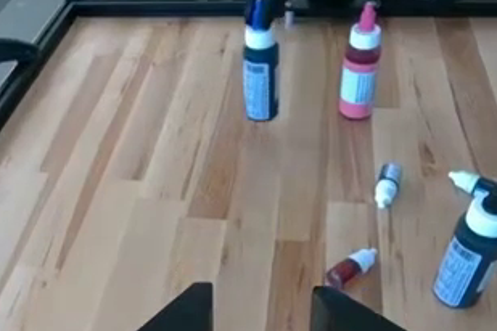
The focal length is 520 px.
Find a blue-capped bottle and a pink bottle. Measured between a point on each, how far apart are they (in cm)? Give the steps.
Blue-capped bottle: at (261, 45), depth: about 46.0 cm
Pink bottle: at (365, 37), depth: about 48.1 cm
Difference across the image: about 9.9 cm
Depth difference = 48.1 - 46.0 = 2.1 cm
Straight-line distance = sqrt(difference across the image^2 + depth difference^2) = sqrt(9.9^2 + 2.1^2) = 10.1 cm
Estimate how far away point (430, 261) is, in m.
0.419
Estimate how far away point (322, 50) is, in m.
0.641
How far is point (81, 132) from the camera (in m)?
0.568
